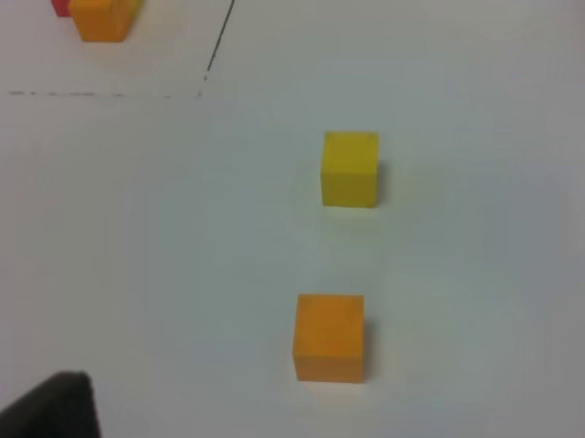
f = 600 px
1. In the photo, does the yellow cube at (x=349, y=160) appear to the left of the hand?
No.
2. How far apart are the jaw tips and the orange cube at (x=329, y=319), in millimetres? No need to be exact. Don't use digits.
Two hundred thirty-eight millimetres.
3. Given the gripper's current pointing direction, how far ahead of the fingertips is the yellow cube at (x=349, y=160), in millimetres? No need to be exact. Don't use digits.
Three hundred eighteen millimetres.
